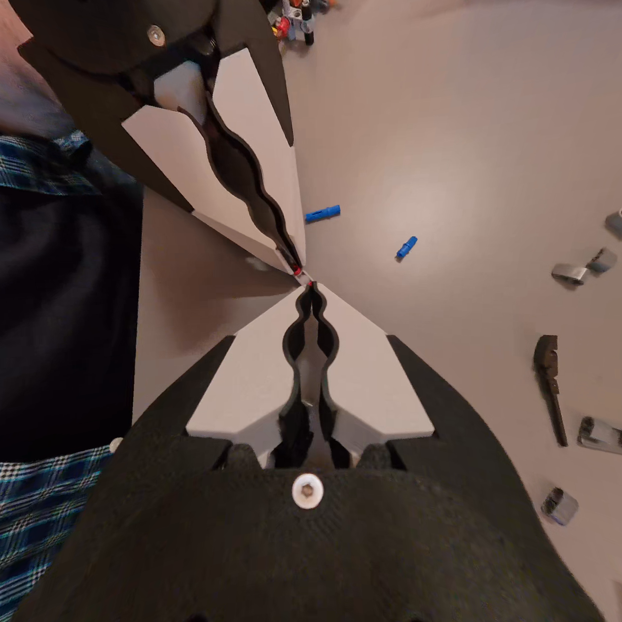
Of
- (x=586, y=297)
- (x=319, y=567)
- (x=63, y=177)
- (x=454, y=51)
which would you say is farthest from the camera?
(x=63, y=177)

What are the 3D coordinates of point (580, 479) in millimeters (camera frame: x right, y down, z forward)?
(142, 89, 137)

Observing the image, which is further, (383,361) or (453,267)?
(453,267)

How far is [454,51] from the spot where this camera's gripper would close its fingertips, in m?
0.20

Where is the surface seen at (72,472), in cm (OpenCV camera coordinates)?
(-16.2, 11.0, 17.8)

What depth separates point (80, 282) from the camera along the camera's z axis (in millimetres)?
192

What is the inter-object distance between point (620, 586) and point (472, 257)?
0.18m

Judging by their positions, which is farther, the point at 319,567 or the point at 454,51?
the point at 454,51

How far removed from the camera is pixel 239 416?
67 mm

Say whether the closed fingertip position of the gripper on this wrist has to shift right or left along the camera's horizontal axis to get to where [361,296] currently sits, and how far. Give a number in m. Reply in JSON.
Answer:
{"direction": "right", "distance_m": 0.032}

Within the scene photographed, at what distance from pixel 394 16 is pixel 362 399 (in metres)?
0.28

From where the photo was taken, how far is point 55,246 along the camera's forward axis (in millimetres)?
186

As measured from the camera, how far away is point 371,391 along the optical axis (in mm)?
74

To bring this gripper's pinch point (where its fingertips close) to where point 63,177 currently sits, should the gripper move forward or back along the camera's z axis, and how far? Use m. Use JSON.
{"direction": "forward", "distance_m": 0.055}

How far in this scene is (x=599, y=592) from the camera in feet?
0.42

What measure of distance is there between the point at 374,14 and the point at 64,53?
0.716ft

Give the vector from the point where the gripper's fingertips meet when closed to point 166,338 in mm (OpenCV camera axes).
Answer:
(-104, 34, 34)

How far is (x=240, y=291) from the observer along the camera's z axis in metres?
0.18

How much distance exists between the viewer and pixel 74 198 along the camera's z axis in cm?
20.7

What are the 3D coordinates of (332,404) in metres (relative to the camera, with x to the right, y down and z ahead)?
(0.006, 0.025, 0.071)

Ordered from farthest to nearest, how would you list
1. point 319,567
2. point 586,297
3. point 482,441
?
point 586,297
point 482,441
point 319,567

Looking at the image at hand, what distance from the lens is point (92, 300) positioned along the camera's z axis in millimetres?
196

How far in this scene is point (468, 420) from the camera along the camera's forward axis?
67 mm

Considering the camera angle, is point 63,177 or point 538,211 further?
point 63,177

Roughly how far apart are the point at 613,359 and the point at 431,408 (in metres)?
0.15

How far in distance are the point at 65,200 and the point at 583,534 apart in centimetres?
39.2

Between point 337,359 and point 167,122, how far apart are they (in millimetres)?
122
